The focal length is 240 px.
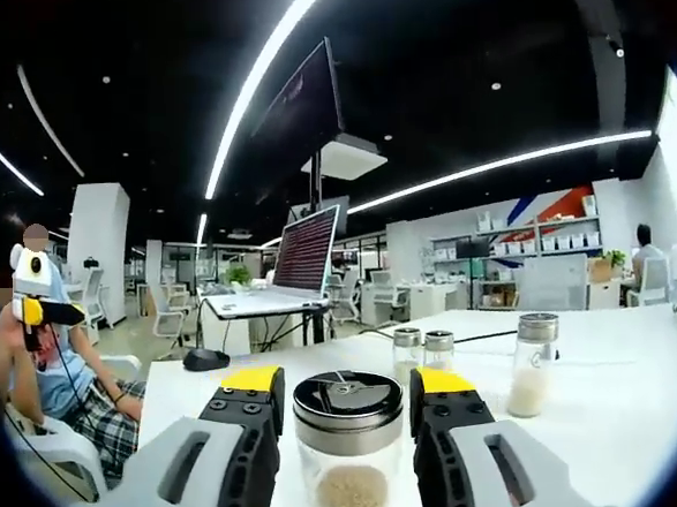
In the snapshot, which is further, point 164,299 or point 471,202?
point 471,202

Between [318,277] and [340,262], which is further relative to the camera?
[340,262]

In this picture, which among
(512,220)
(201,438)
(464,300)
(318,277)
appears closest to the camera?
(201,438)

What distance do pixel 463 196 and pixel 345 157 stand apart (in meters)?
3.124

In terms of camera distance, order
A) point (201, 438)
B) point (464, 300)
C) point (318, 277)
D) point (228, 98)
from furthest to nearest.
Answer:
point (464, 300) > point (228, 98) > point (318, 277) > point (201, 438)

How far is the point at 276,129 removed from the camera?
2.433 ft

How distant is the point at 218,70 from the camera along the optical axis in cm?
168.2

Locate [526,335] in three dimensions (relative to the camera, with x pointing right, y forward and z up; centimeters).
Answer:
(20.4, 19.5, -8.9)

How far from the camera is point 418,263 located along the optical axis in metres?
5.334

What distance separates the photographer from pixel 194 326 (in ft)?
7.366

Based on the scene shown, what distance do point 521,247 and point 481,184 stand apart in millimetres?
1536

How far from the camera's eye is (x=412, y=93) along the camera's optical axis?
225.9 cm

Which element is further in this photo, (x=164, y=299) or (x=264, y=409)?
(x=164, y=299)

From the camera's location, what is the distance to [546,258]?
1.015m

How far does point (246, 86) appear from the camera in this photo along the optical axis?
5.353ft

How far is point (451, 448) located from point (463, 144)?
4034mm

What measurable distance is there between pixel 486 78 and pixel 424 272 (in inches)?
164.38

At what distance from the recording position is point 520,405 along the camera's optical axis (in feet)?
0.590

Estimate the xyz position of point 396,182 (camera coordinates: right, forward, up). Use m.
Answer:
(1.115, 4.517, 1.392)

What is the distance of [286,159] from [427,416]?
73.5 centimetres

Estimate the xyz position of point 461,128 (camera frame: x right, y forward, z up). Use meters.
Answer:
(1.712, 2.771, 1.781)

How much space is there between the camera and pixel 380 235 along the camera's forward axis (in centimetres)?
582.4

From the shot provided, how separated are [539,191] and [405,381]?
533.8 cm
